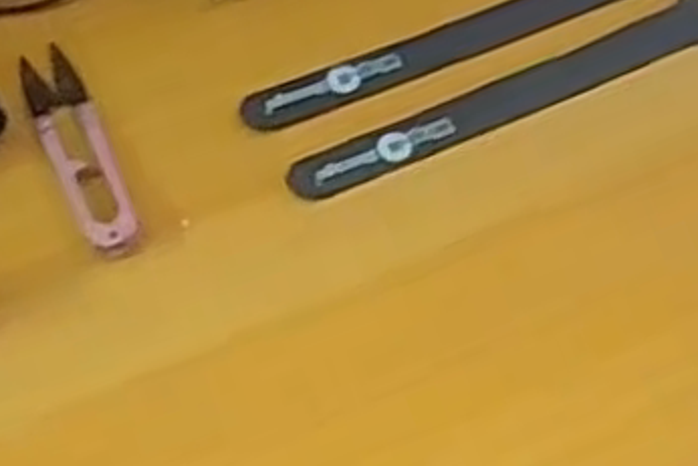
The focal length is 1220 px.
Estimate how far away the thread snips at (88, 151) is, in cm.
46.8
